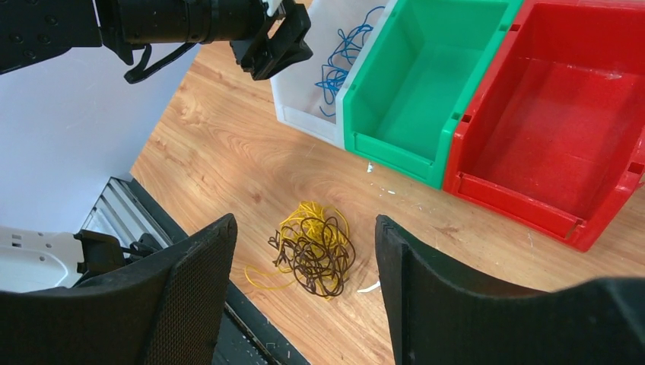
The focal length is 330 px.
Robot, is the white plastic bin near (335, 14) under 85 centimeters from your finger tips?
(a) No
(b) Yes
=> b
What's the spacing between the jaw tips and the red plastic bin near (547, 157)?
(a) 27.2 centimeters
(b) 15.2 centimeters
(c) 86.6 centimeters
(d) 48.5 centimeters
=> a
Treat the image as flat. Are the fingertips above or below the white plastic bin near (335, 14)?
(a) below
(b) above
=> a
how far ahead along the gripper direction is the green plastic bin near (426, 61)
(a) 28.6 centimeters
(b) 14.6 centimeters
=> a
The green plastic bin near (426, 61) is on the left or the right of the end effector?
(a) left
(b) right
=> b
